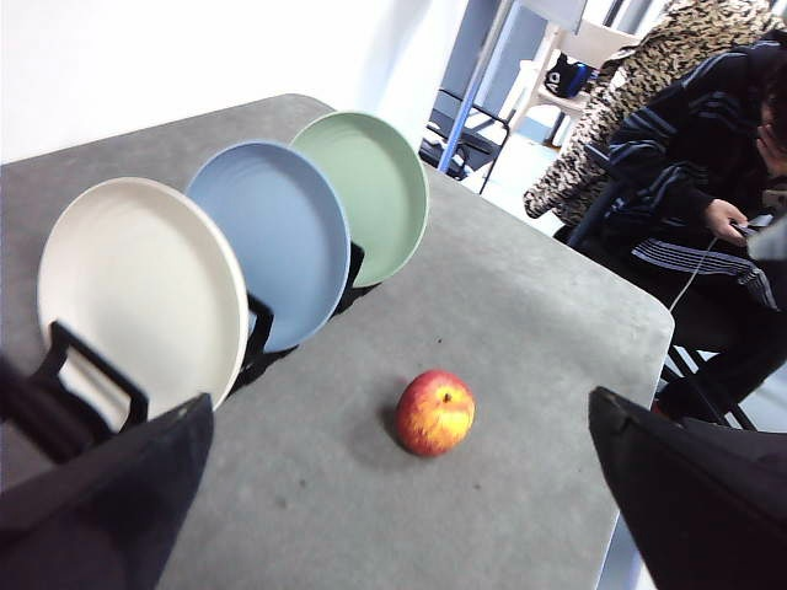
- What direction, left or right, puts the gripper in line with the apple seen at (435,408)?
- Right.
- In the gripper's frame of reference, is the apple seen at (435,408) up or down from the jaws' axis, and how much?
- 20.2 cm down.
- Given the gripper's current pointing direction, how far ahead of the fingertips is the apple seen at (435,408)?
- Approx. 32.5 cm.
